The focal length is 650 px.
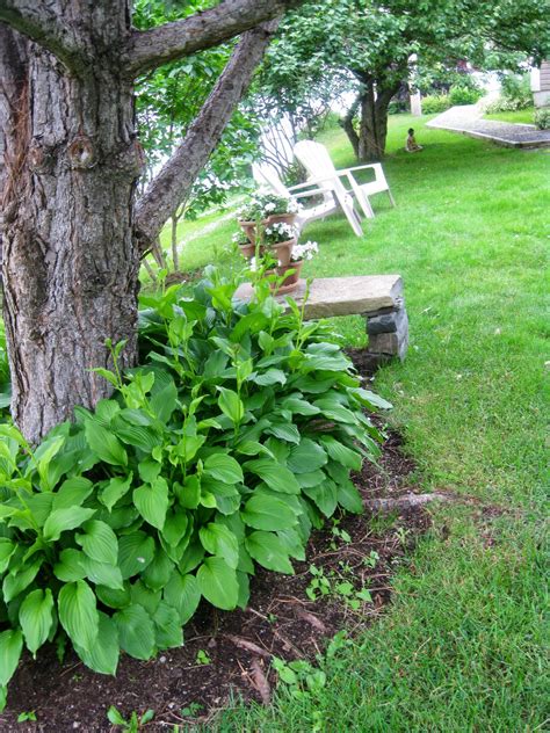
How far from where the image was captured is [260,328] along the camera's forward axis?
8.93ft

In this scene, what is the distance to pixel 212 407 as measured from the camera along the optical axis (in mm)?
2447

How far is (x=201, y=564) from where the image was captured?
6.46ft

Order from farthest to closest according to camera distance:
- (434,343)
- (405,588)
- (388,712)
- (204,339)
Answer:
(434,343) > (204,339) > (405,588) > (388,712)

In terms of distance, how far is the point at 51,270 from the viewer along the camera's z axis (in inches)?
88.0

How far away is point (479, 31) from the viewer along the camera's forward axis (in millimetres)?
9430

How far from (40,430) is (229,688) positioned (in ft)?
3.72

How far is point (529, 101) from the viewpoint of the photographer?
675 inches

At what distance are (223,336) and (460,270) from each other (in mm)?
3211

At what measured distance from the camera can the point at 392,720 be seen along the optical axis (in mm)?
1684

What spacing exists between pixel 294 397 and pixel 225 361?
11.6 inches

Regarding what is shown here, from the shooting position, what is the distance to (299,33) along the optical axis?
29.0 ft

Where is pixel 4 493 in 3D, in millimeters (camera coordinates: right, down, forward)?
(-838, 393, 2020)

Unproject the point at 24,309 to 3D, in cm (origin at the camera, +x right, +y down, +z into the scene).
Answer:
(-87, -20, 228)

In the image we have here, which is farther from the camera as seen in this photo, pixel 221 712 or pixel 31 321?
pixel 31 321

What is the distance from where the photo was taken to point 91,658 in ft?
5.61

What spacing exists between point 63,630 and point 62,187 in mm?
1383

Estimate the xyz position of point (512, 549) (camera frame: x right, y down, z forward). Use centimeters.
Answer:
(81, 62, 222)

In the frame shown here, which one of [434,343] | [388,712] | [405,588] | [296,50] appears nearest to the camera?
[388,712]

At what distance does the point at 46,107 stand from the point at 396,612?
193 cm

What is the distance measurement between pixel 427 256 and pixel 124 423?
4.37m

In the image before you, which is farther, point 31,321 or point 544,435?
point 544,435
